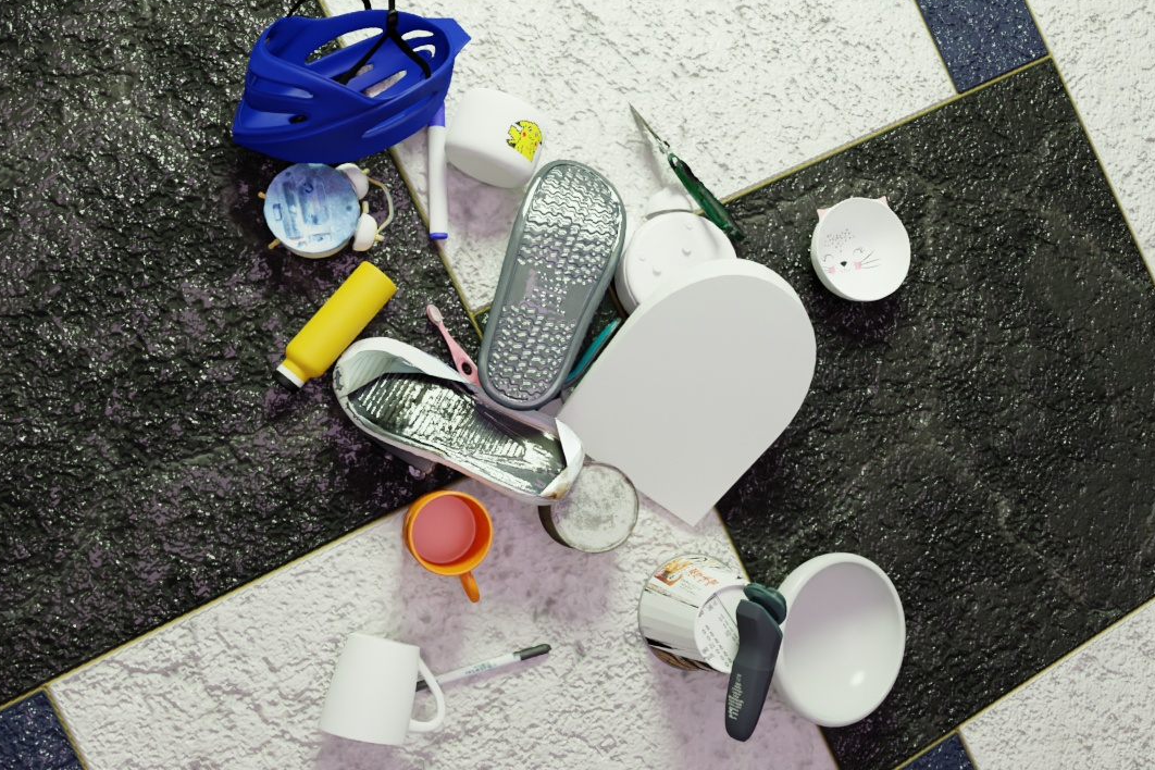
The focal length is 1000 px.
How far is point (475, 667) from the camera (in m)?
0.992
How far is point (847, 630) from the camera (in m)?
1.020
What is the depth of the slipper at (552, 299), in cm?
100.5
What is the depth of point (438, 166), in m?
1.015
